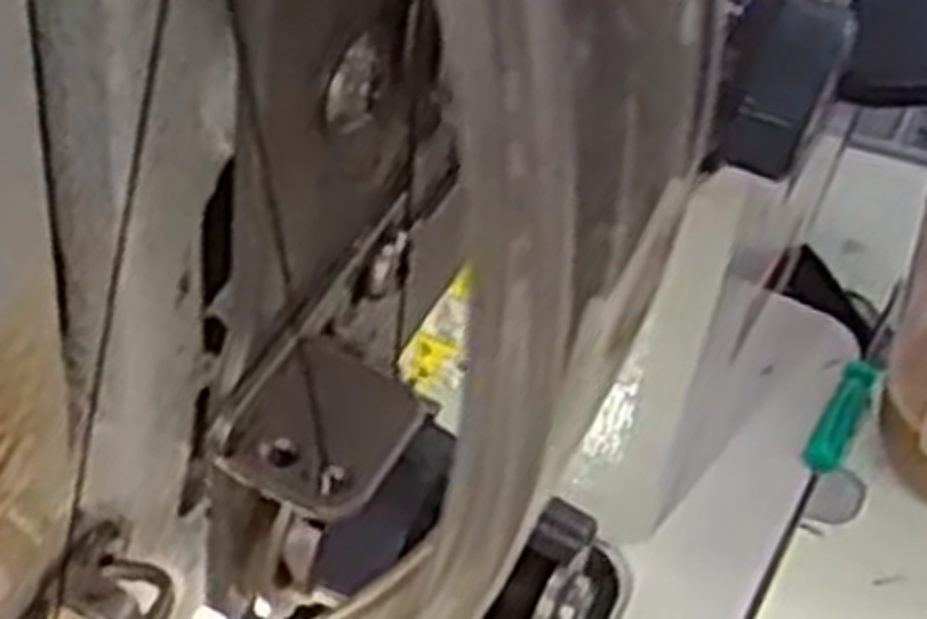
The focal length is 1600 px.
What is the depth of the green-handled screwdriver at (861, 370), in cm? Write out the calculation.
Opposite edges: (903, 285), (810, 470)
Real size parallel to the image plane ≈ 7.3 cm
Size in the image = √((903 - 810)² + (470 - 285)²) = 207 px
Depth = focal length · real size / size in the image = 1600 · 7.3 / 207 = 56.4 cm
